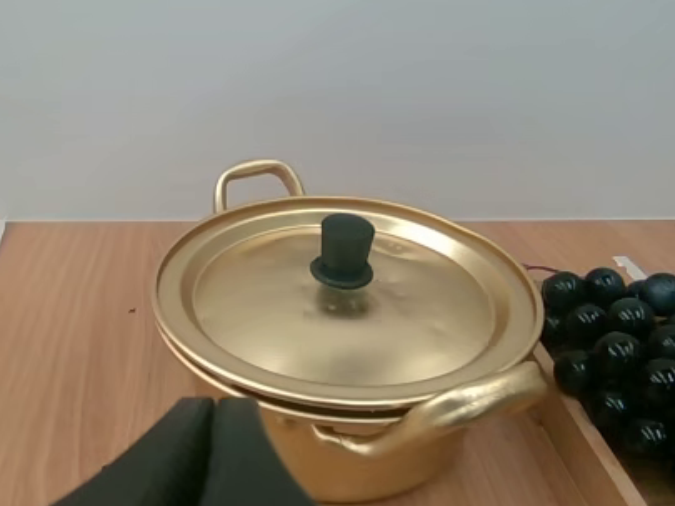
**Question:** Point to a gold pot, then give the depth in cm.
**Answer:** (360,416), 22 centimetres

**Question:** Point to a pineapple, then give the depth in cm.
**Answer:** No pineapple in this image.

